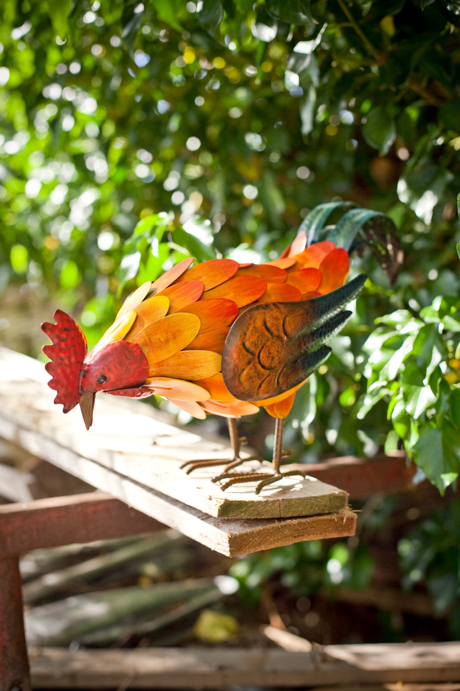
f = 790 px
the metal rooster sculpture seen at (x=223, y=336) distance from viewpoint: 34.9 in
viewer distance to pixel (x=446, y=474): 38.0 in
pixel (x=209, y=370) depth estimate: 34.5 in
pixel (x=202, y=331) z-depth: 34.6 in
